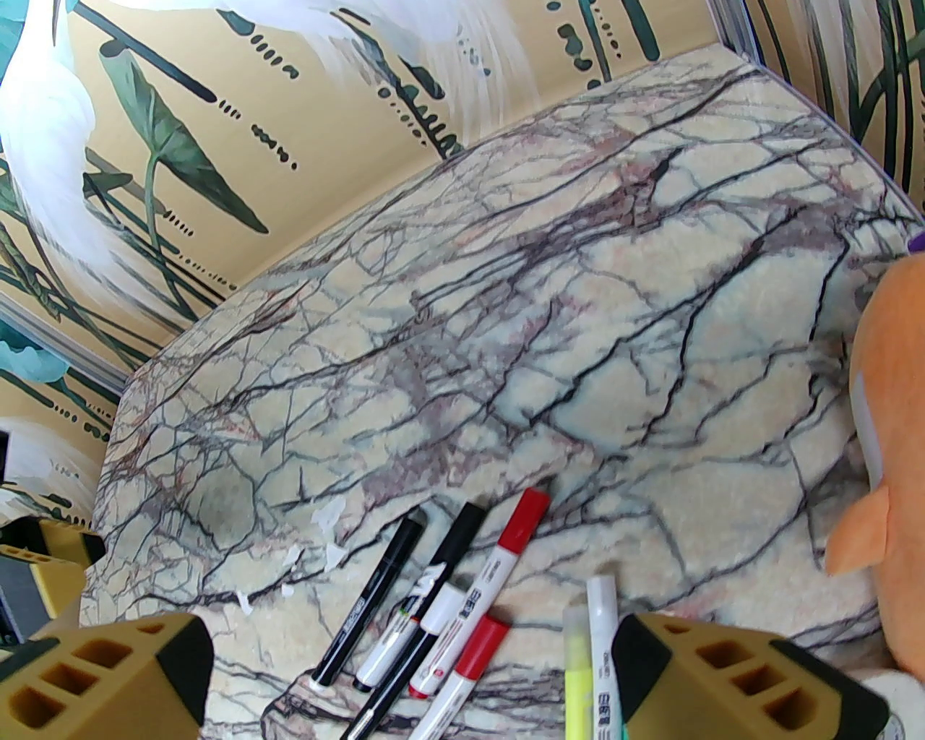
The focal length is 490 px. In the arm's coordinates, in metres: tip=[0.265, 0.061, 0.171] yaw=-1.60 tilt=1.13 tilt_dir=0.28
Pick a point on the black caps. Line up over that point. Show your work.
Black caps: pixel (408, 535)
Where the gripper would land: (603, 618)
Gap right in the picture ~ -0.120 m
Gap up in the picture ~ 0.067 m
Picture right, in the arm's axes = (cos(yaw), sin(yaw)) = (cos(-1.60), sin(-1.60)) = (-0.029, -1.000)
Picture up, in the arm's axes = (-sin(yaw), cos(yaw)) = (1.000, -0.029)
Move = gap right * picture right + gap up * picture up = -0.120 * (-0.029, -1.000) + 0.067 * (1.000, -0.029) = (0.070, 0.118) m
New position = tip + move = (0.265, 0.061) + (0.070, 0.118) = (0.335, 0.179) m
Distance to move = sqrt(0.070**2 + 0.118**2) = 0.137 m
Lined up to begin with (within 0.02 m)? 0.137 >= 0.02, so no
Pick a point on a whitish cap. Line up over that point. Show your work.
Whitish cap: pixel (602, 597)
Where the gripper would land: (603, 618)
Gap right in the picture ~ 0.001 m
Gap up in the picture ~ 0.011 m
Picture right, in the arm's axes = (cos(yaw), sin(yaw)) = (cos(-1.60), sin(-1.60)) = (-0.029, -1.000)
Picture up, in the arm's axes = (-sin(yaw), cos(yaw)) = (1.000, -0.029)
Move = gap right * picture right + gap up * picture up = 0.001 * (-0.029, -1.000) + 0.011 * (1.000, -0.029) = (0.011, -0.001) m
New position = tip + move = (0.265, 0.061) + (0.011, -0.001) = (0.276, 0.060) m
Distance to move = sqrt(0.011**2 + (-0.001)**2) = 0.011 m
Lined up to begin with (within 0.02 m)? 0.011 < 0.02, so yes
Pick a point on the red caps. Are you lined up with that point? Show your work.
Red caps: pixel (526, 516)
Where the gripper would land: (603, 618)
Gap right in the picture ~ -0.039 m
Gap up in the picture ~ 0.065 m
Picture right, in the arm's axes = (cos(yaw), sin(yaw)) = (cos(-1.60), sin(-1.60)) = (-0.029, -1.000)
Picture up, in the arm's axes = (-sin(yaw), cos(yaw)) = (1.000, -0.029)
Move = gap right * picture right + gap up * picture up = -0.039 * (-0.029, -1.000) + 0.065 * (1.000, -0.029) = (0.066, 0.037) m
New position = tip + move = (0.265, 0.061) + (0.066, 0.037) = (0.331, 0.098) m
Distance to move = sqrt(0.066**2 + 0.037**2) = 0.076 m
Lined up (within 0.02 m)? 0.076 >= 0.02, so no
